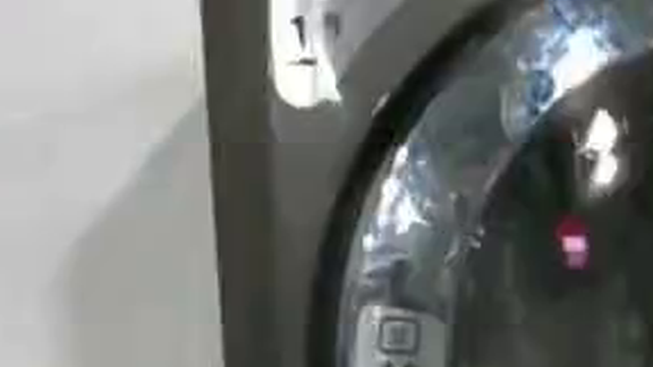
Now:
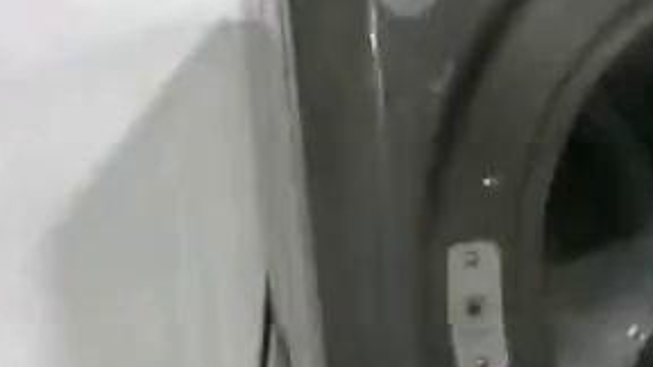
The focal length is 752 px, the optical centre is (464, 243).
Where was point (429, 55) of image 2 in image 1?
[324, 142]
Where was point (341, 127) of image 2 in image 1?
[244, 205]
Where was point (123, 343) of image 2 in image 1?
[128, 363]
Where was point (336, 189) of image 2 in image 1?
[240, 258]
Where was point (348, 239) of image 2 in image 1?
[248, 303]
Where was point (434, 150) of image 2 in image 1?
[326, 227]
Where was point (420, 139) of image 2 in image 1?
[313, 217]
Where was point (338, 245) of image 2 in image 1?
[240, 309]
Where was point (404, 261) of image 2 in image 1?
[296, 326]
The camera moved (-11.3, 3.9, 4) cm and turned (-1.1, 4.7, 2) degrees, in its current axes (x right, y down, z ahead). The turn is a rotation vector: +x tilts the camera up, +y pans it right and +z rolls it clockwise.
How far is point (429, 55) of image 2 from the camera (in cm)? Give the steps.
Same point in image 1: (324, 142)
Lens distortion: small
Without the rotation = (324, 142) rotated by (1.1, -4.7, -2) degrees = (255, 131)
Shift in x = 255 − 429 = -174 px
Pixels from centre = 255 − 464 = -209 px
Depth = (focal length × move right − pixels from centre × move ahead) / shift = (752 × (-11.3) − (-209) × 4) / (-174) = (-8497.6 − (-836)) / (-174) = -7661.6 / (-174) = 44.0 cm
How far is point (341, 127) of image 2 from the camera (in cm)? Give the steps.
Same point in image 1: (244, 205)
Lens distortion: small
Without the rotation = (244, 205) rotated by (1.1, -4.7, -2) degrees = (173, 198)
Shift in x = 173 − 341 = -168 px
Pixels from centre = 173 − 464 = -291 px
Depth = (focal length × move right − pixels from centre × move ahead) / shift = (752 × (-11.3) − (-291) × 4) / (-168) = (-8497.6 − (-1164)) / (-168) = -7333.6 / (-168) = 43.7 cm
